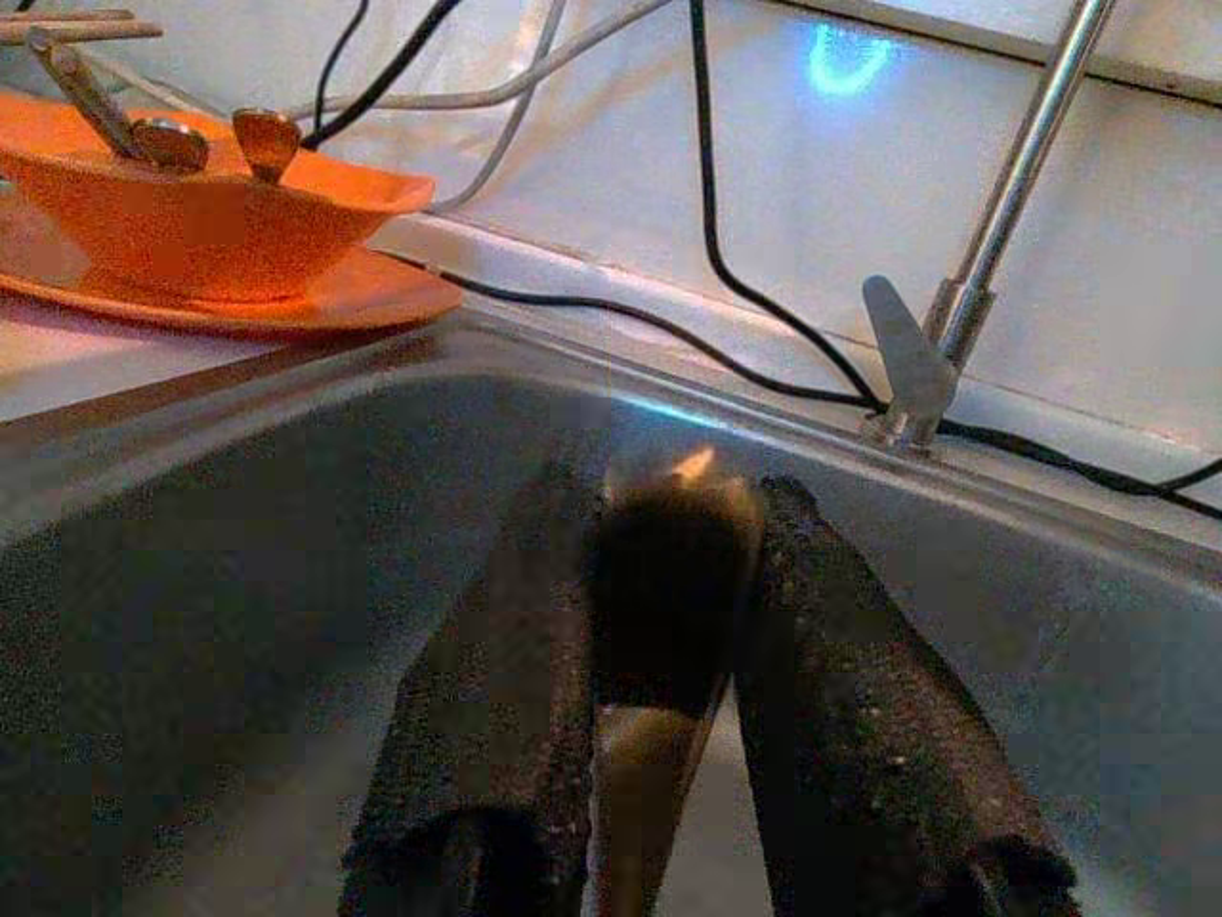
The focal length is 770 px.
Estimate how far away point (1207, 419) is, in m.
0.418
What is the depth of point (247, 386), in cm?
26.8
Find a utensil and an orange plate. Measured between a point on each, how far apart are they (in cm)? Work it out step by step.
Utensil: pixel (270, 138), depth ≈ 24.2 cm
Orange plate: pixel (371, 291), depth ≈ 36.9 cm
Gap across the image ≈ 2.3 cm
Depth gap = 36.9 − 24.2 = 12.7 cm
Total distance = √(gap across the image² + depth gap²) = √(2.3² + 12.7²) = 12.9 cm
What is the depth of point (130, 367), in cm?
25.7
